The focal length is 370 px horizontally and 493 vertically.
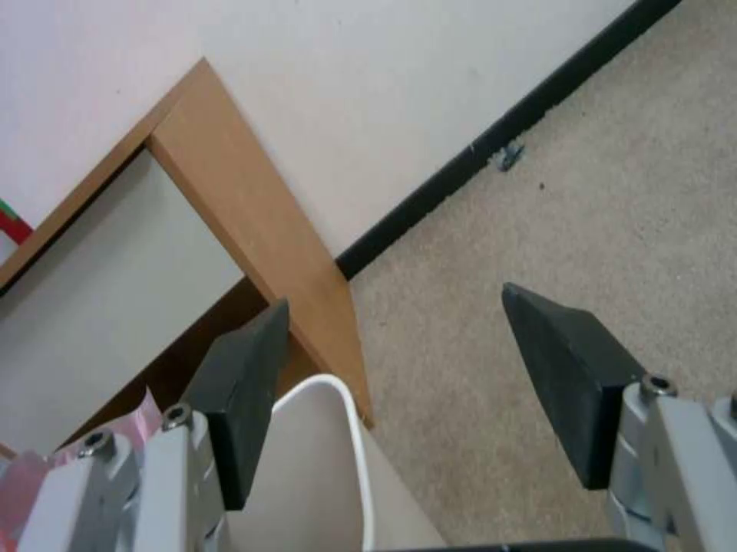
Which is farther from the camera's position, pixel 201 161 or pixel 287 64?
pixel 287 64

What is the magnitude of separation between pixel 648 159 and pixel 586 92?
0.768ft

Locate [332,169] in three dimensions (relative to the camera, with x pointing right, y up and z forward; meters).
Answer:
(-0.081, 0.171, 0.802)

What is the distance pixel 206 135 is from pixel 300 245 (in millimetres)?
219

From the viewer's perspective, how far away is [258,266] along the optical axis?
469 millimetres

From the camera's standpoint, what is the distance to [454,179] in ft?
2.850

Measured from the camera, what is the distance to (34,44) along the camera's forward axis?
1.998 ft

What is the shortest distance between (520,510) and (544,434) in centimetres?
7.9

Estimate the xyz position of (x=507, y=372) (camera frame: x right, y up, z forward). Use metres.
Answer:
(0.200, -0.105, 0.543)

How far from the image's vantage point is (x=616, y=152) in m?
0.657

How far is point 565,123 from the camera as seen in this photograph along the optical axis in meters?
0.776

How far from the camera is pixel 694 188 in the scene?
0.542m

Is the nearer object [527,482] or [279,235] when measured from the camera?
[527,482]

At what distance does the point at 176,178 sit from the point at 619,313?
0.567 meters

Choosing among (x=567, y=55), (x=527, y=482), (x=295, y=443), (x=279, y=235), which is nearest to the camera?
(x=295, y=443)

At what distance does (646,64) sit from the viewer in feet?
2.421

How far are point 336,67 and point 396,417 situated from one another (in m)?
0.498

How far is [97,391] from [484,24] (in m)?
0.806

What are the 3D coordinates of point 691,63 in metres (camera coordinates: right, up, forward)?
(0.583, 0.289, 0.675)

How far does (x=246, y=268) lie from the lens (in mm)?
456

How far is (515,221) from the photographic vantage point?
0.702 meters

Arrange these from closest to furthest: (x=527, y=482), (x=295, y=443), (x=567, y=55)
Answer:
(x=295, y=443) → (x=527, y=482) → (x=567, y=55)

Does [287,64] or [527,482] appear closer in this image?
[527,482]
